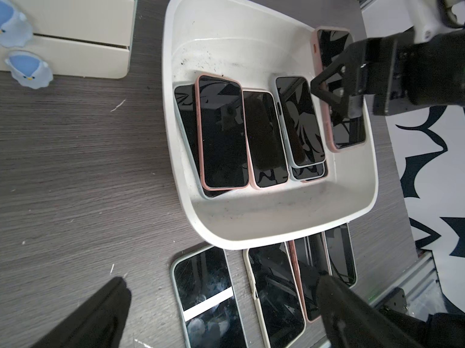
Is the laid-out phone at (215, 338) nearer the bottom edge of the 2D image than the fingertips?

Yes.

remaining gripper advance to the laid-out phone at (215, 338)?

0.076m.

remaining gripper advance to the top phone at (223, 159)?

0.193m.

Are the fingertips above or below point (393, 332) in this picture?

Above.

